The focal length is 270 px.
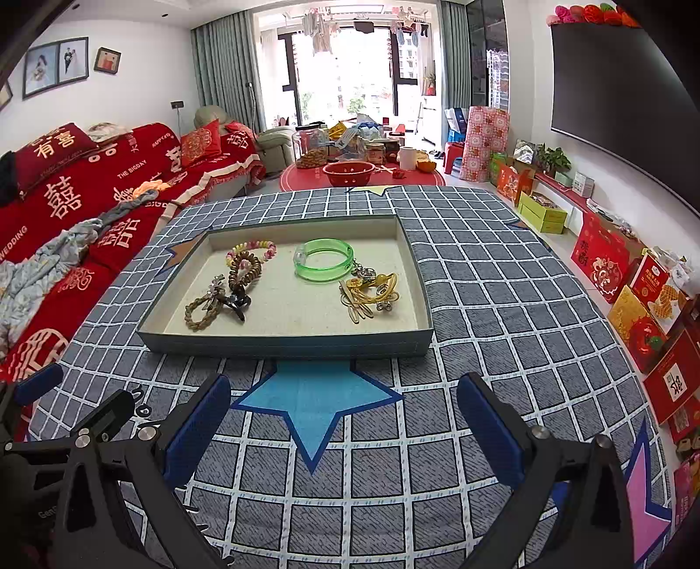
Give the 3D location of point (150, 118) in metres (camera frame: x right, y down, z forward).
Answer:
(-1.825, -1.719, 1.620)

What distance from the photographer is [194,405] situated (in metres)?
0.077

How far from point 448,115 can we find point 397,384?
10.976 ft

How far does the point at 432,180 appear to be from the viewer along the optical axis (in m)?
0.930

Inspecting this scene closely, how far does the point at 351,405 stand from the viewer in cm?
19.4

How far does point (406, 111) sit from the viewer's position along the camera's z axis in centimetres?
377.3

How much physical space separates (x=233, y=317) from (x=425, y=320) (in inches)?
7.62

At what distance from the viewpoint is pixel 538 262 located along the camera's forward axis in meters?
0.311

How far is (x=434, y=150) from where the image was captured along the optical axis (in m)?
3.206

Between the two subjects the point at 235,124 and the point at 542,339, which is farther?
the point at 235,124

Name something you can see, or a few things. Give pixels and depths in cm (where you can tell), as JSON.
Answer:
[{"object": "translucent green bangle", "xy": [324, 263]}, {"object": "grey checked cloth", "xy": [481, 307], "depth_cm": 26.0}, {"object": "blue star", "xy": [315, 403], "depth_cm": 19.9}]

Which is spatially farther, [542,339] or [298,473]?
[542,339]

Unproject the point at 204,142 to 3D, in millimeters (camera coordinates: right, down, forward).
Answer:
(-1147, -1298, 1738)

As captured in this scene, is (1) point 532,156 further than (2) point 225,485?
Yes

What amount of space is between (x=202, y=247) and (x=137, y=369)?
0.670ft

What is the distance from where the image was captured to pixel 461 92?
2.320m

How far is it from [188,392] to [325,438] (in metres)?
0.133

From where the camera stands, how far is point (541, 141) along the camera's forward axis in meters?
1.666
